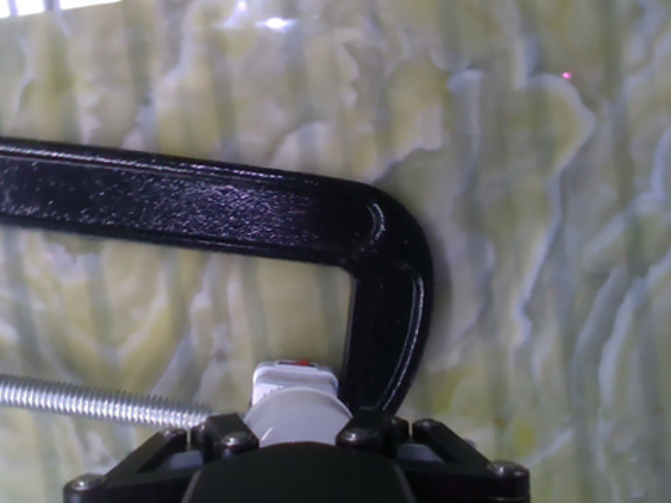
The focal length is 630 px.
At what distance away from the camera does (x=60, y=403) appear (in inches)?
12.15

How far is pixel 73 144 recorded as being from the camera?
309 millimetres

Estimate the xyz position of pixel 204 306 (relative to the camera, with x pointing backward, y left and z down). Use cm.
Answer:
(-32.8, 6.8, 2.9)

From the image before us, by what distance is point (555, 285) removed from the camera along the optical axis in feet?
1.10

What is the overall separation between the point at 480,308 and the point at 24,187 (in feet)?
0.78

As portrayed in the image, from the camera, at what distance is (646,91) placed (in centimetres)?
33.1

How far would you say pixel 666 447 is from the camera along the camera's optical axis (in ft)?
1.12

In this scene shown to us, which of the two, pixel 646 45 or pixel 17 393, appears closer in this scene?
pixel 17 393

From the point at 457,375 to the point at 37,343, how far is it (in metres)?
0.22

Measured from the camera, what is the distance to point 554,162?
13.05 inches

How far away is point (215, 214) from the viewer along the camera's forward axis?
0.31 m

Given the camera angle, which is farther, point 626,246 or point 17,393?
point 626,246

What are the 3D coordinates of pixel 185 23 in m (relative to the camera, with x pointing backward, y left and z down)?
(-0.319, 0.077, -0.117)

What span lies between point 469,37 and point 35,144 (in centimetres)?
22.4

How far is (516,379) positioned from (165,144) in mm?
220

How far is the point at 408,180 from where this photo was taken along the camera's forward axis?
12.93 inches

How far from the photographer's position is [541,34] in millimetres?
327

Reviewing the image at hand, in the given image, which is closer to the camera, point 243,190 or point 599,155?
point 243,190

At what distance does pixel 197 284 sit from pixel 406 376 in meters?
0.12

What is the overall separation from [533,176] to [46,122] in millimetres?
252

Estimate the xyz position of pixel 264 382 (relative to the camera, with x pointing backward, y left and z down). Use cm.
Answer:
(-27.1, 3.0, 5.6)
